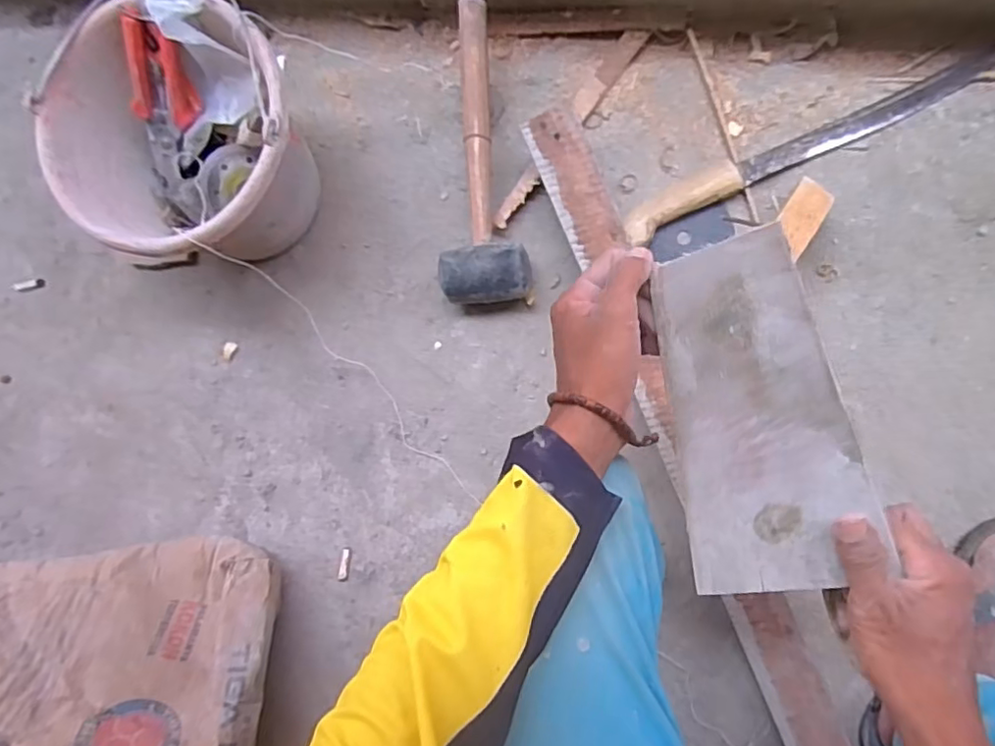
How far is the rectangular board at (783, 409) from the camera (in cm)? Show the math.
Edges: (740, 234), (797, 591)
Actual size ≈ 21.7 cm
Size in the image = √((797 - 740)² + (591 - 234)²) = 362 px
Focal length ≈ 600 px
Depth = focal length · actual size / size in the image = 600 · 21.7 / 362 = 36.0 cm
